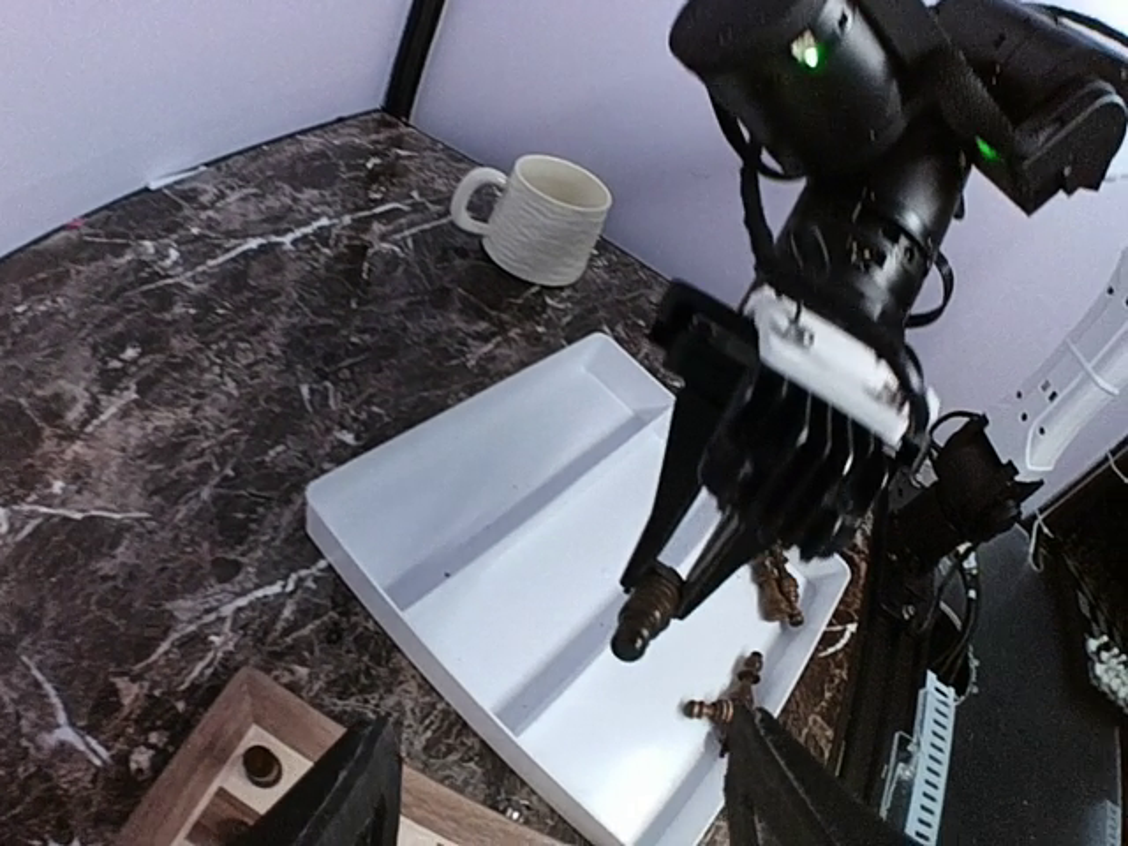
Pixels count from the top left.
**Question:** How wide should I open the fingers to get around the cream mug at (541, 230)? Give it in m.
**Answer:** The real-world width of the cream mug at (541, 230) is close to 0.130 meters.

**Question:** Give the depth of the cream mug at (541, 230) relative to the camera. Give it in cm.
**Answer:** The range from the camera to the cream mug at (541, 230) is 49.2 centimeters.

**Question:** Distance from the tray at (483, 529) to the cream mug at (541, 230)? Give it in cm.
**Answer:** The cream mug at (541, 230) and the tray at (483, 529) sit about 26.7 centimeters from each other.

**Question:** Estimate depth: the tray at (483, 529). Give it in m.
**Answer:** Measured from the camera, the tray at (483, 529) is 0.354 meters away.

